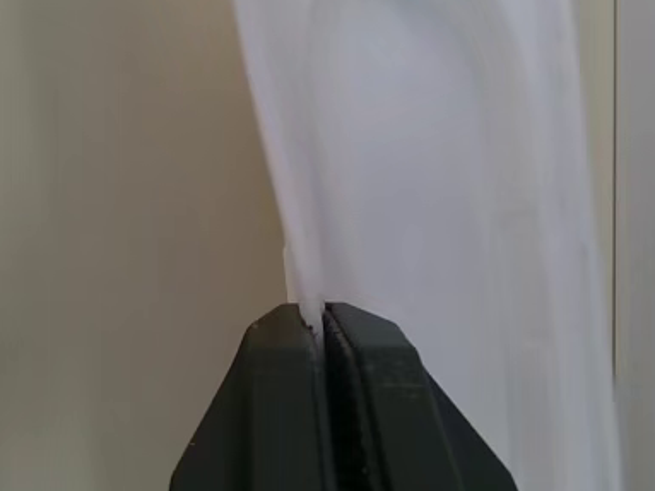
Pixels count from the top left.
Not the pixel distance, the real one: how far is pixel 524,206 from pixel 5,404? 10.8 cm.
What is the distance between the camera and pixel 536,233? 14.8 cm.
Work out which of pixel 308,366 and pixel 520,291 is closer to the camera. Pixel 308,366.
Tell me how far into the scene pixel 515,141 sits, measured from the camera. 14.6 cm.
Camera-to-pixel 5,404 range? 10.6 cm.
